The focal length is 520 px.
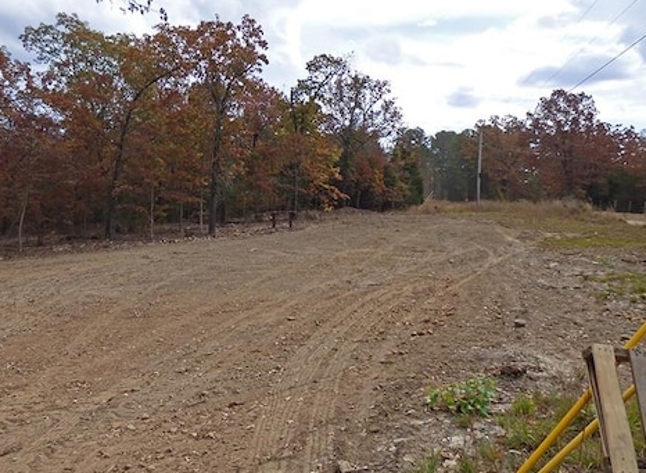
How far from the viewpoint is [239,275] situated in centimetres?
952

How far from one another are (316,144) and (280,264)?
1627 centimetres

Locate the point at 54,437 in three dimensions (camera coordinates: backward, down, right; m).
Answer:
(-3.68, 1.45, -1.93)

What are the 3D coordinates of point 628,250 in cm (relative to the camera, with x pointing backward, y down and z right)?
(-1180, 29, 668)

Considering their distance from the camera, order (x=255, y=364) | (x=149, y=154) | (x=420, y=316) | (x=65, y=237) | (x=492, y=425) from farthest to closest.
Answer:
1. (x=65, y=237)
2. (x=149, y=154)
3. (x=420, y=316)
4. (x=255, y=364)
5. (x=492, y=425)

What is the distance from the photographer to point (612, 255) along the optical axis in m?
11.0

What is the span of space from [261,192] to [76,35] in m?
11.0

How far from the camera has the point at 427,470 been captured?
2969mm

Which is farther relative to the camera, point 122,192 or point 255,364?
point 122,192

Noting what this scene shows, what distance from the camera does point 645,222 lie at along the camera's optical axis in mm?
22227

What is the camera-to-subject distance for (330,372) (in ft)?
15.5

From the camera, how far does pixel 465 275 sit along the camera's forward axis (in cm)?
928

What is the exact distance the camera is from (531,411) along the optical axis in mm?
3656

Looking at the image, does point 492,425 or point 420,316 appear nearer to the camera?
point 492,425

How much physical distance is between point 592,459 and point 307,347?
2.99 m

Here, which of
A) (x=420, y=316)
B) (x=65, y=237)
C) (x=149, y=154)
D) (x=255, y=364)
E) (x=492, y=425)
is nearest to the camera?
(x=492, y=425)

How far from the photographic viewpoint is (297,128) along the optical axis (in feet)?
91.2

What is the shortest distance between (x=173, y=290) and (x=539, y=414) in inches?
238

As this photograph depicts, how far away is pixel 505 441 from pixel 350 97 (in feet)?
98.3

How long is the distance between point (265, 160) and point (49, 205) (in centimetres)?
996

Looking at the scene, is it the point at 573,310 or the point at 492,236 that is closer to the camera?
the point at 573,310

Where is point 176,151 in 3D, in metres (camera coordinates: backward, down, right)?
(-19.53, -3.23, -5.59)

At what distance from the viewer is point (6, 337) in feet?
19.4
